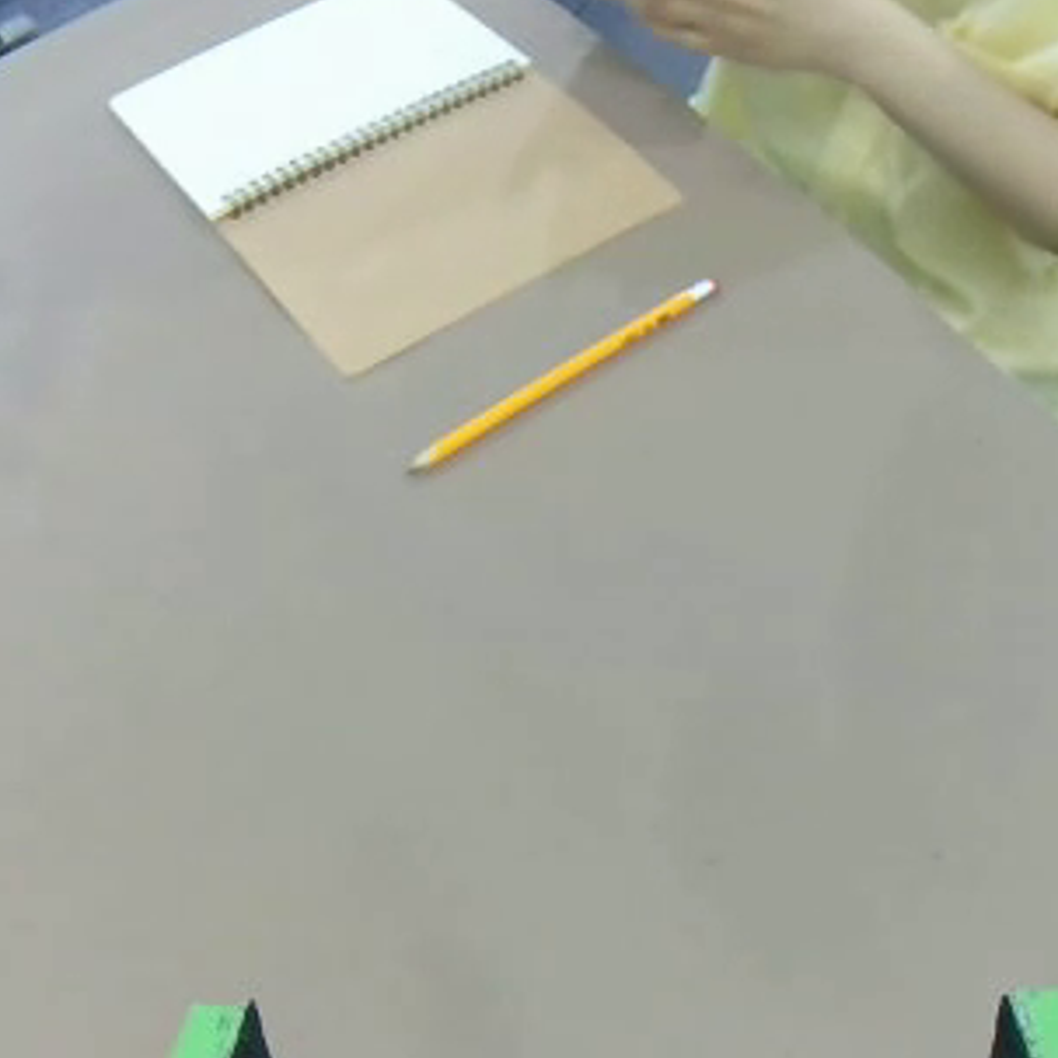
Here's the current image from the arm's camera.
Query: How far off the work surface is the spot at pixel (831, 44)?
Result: 10.3 centimetres
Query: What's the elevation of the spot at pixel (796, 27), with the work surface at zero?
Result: 10.9 centimetres
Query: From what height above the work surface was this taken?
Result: 45.7 centimetres
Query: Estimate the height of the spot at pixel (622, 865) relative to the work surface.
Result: 0.0 centimetres
